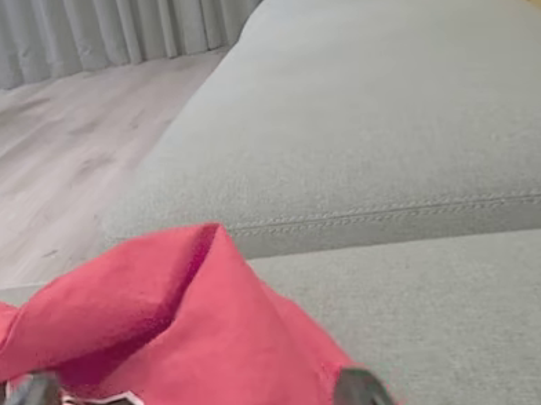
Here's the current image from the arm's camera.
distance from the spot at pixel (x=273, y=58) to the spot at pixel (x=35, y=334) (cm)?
Roughly 84.0 cm.
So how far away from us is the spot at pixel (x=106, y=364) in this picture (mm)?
Roughly 274 mm.
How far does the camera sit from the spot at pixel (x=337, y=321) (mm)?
Roughly 313 mm.
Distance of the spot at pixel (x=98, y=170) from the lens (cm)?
Roughly 201.1 cm.
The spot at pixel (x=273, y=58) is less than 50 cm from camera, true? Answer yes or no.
No.
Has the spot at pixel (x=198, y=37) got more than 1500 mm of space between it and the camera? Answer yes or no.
Yes.
